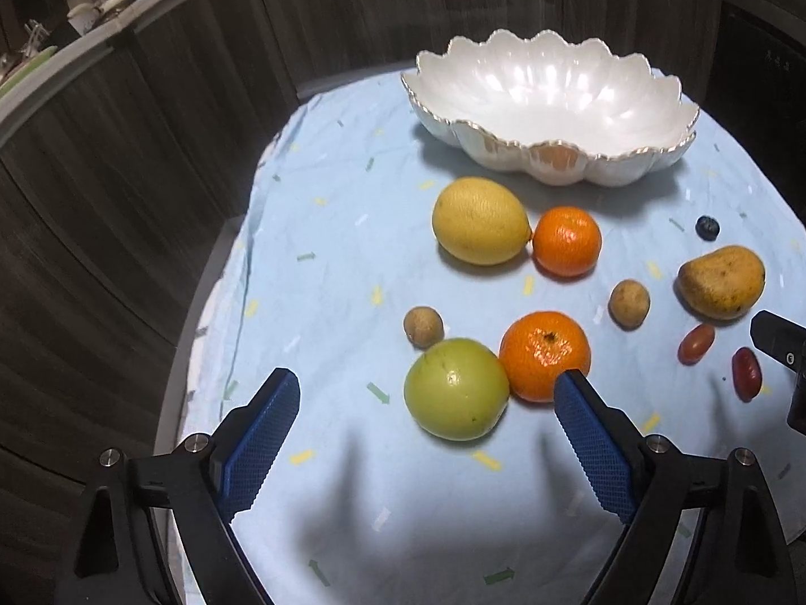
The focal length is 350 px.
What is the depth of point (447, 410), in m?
0.138
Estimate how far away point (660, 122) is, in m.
0.263
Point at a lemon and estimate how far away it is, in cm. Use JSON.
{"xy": [481, 221], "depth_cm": 19.4}
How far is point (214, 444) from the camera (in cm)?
6.6
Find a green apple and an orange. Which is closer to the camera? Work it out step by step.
Green apple: pixel (456, 389), depth ≈ 13.8 cm
Orange: pixel (566, 242), depth ≈ 19.5 cm
Depths: 13.8 < 19.5
Closer to the camera: green apple
